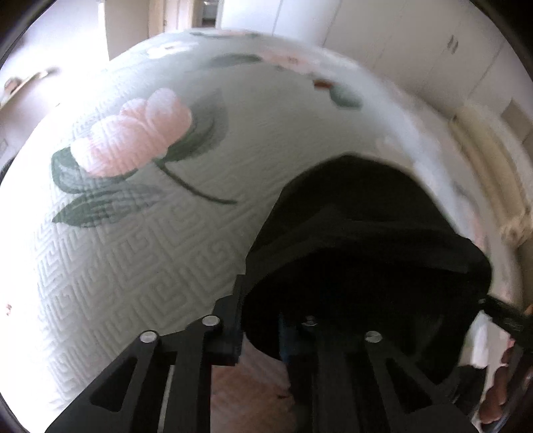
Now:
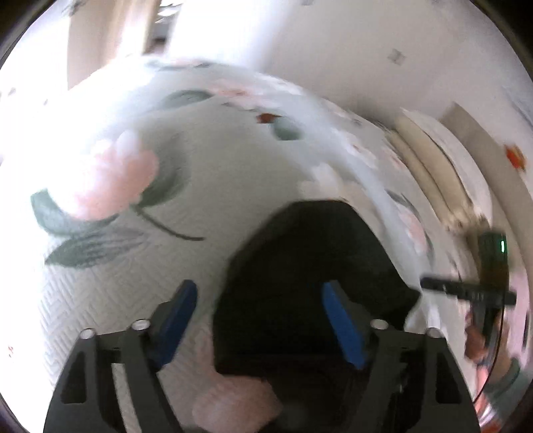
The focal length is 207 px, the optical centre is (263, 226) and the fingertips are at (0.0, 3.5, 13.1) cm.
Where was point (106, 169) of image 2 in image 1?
[132, 124]
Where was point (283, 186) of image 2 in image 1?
[338, 150]
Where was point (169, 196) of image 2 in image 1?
[200, 151]
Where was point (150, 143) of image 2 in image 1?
[186, 98]
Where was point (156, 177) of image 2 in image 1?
[189, 130]
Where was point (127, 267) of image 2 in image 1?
[134, 230]
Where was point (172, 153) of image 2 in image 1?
[210, 107]
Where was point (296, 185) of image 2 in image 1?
[355, 150]
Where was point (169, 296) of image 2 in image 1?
[176, 270]
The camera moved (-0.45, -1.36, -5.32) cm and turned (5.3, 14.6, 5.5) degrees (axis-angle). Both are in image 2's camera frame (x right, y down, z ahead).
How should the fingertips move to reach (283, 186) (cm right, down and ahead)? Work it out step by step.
Same point in image 1: (338, 150)
Lens distortion: too large to triangulate
Estimated depth: about 31.2 cm
Right of the camera: about 3.2 cm
Down from the camera: about -6.2 cm
Offset = (right, down, depth) - fingertips = (3.2, -6.2, 31.2) - (0.0, 3.5, 13.1) = (3.2, -9.7, 18.1) cm
Would the fingertips close on that exact spot? no
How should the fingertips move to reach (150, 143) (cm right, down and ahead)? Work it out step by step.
Same point in image 1: (186, 98)
Lens distortion: too large to triangulate
Estimated depth: about 25.8 cm
Right of the camera: about -16.9 cm
Down from the camera: about -12.5 cm
Offset = (right, down, depth) - fingertips = (-16.9, -12.5, 25.8) - (0.0, 3.5, 13.1) = (-16.9, -16.0, 12.7) cm
Would the fingertips close on that exact spot? no
